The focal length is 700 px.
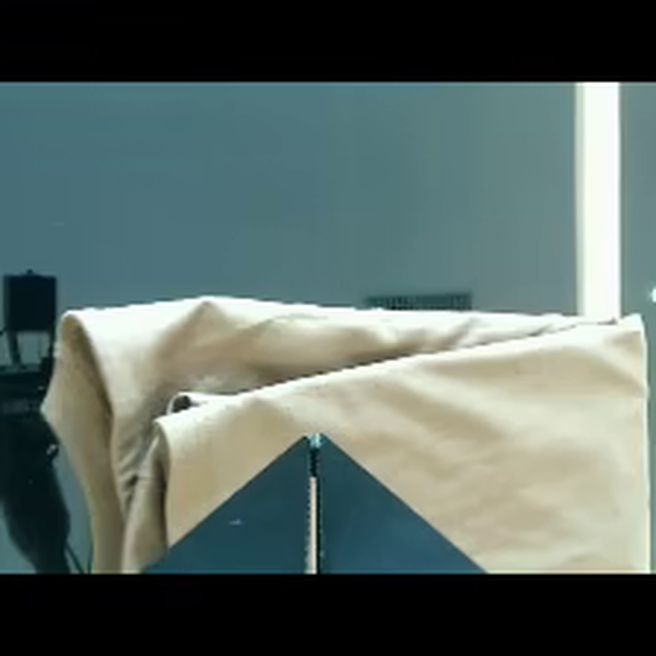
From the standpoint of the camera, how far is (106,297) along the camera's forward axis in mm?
344

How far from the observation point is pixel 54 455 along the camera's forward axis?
339 millimetres

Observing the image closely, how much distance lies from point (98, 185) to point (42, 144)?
0.100 ft

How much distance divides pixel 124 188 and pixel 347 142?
0.403ft

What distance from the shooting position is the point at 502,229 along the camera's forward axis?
0.421 meters

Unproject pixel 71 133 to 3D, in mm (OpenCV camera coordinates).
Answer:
(-112, -99, 335)

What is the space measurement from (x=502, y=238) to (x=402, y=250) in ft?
0.221

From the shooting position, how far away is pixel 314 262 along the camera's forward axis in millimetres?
380

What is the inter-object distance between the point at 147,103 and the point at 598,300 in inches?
11.80

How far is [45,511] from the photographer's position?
1.107 feet

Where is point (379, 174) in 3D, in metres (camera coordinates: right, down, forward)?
(0.040, -0.093, 0.392)

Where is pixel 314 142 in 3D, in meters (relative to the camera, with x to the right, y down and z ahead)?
(0.004, -0.107, 0.377)

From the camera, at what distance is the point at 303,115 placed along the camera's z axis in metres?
0.374

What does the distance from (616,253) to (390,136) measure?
0.174 m

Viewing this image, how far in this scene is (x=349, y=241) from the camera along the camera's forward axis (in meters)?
0.387

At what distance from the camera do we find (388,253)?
0.395 metres

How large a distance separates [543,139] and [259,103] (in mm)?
180

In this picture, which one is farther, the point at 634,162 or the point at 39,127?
the point at 634,162

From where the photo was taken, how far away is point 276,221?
0.372 meters
